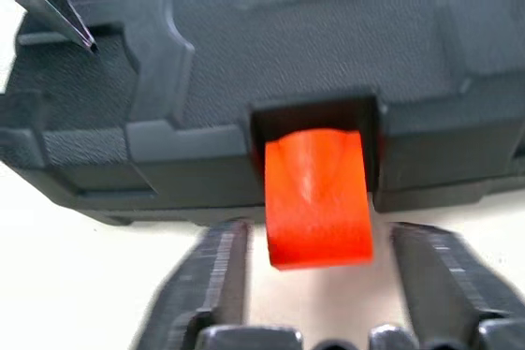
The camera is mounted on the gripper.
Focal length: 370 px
- Is the width of the latch located at 316,197 above 50 mm? Return JSON.
- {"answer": false}
- Say the depth of the latch located at 316,197. (in mm) Return JSON.
- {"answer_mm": 99}
